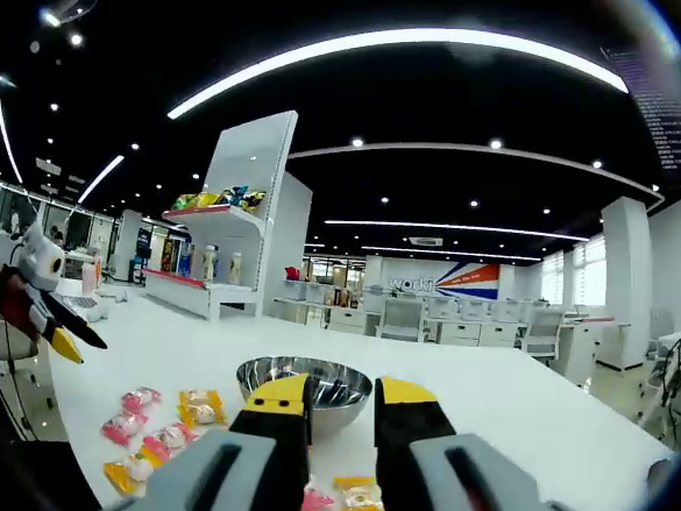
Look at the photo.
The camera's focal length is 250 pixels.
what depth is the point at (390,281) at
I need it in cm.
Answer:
548.5
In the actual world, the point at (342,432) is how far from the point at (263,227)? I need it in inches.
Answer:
45.9
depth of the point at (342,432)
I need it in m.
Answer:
0.308
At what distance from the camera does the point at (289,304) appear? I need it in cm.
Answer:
307.8
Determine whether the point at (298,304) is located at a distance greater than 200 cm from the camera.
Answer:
yes
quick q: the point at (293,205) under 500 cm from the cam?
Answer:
yes
